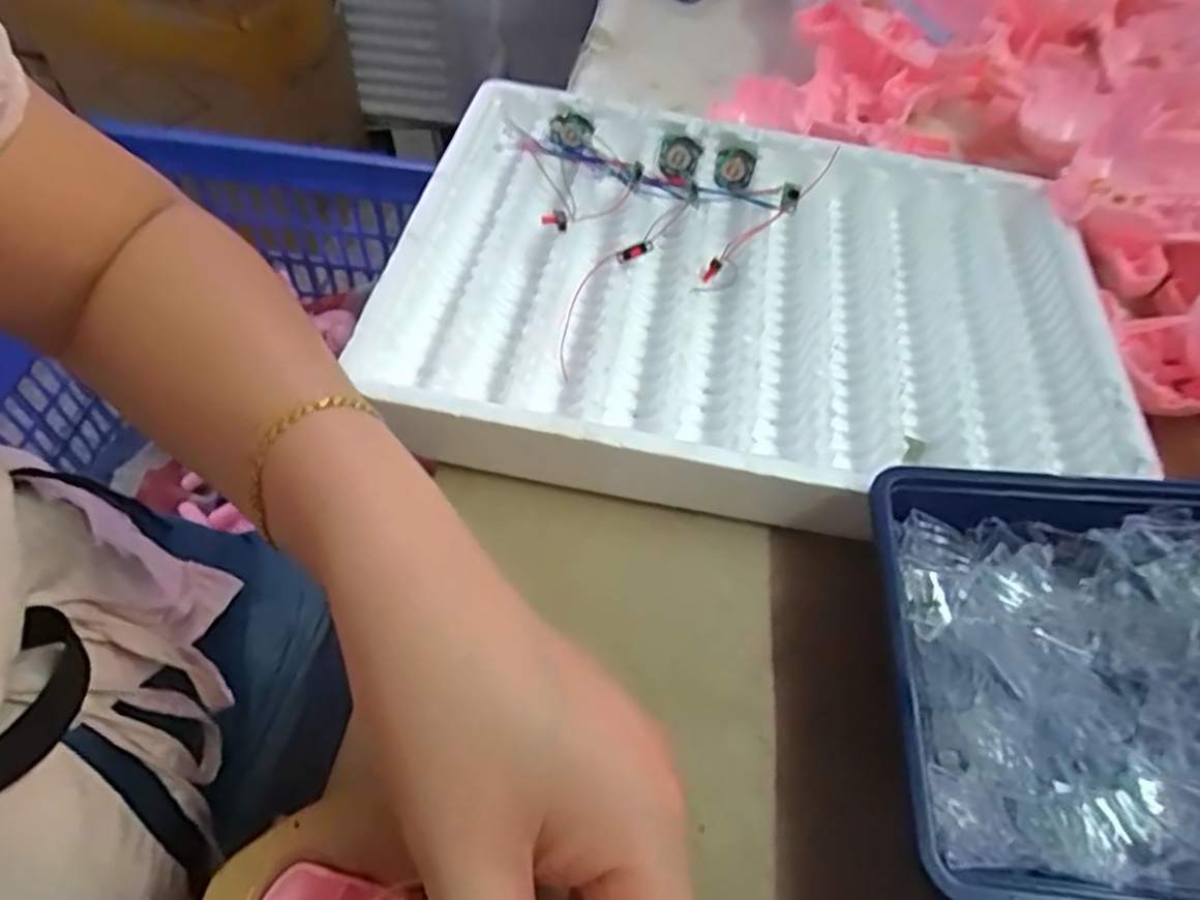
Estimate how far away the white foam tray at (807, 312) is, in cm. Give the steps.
Edges: (357, 322), (1160, 471)
True size: about 41.8 cm
Size in the image = sqrt((1160 - 357)^2 + (471 - 322)^2) = 817 px
Focal length: about 730 px
Distance from the camera = focal length * true size / size in the image = 730 * 41.8 / 817 = 37.3 cm
